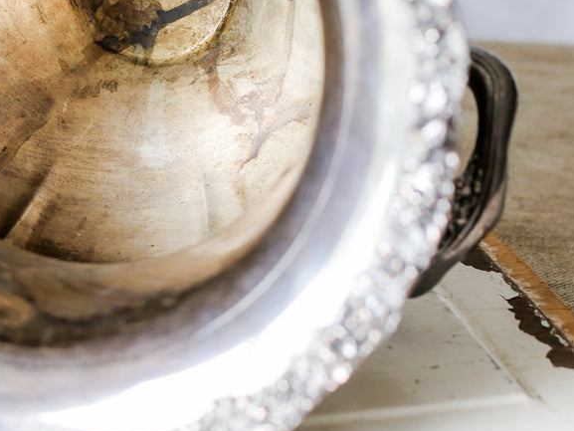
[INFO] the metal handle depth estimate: 36.4 cm
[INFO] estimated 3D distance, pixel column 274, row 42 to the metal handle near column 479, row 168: 12.3 cm
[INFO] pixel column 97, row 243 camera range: 42.0 cm
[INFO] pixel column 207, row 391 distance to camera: 32.2 cm
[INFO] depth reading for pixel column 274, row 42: 47.3 cm
